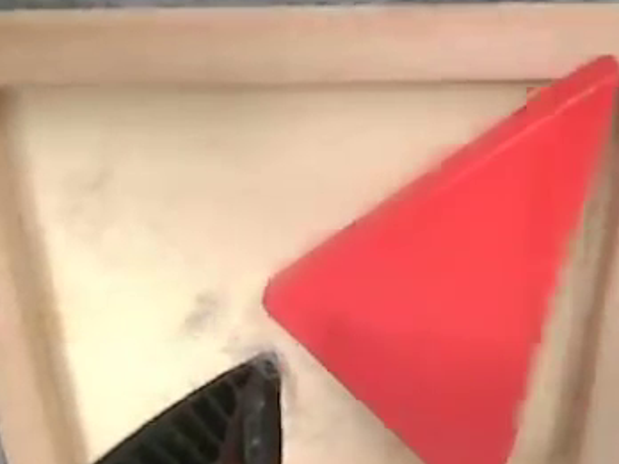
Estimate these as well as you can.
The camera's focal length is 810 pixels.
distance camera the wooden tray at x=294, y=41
Approximately 12.7 centimetres.
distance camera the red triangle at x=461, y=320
Approximately 14.6 centimetres.
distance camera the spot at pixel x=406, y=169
Approximately 14.1 centimetres.
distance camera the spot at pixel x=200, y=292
Approximately 15.1 centimetres.
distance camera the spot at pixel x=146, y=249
Approximately 14.7 centimetres.
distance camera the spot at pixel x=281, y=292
Approximately 14.5 centimetres.
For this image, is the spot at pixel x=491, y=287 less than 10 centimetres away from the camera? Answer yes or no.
No.
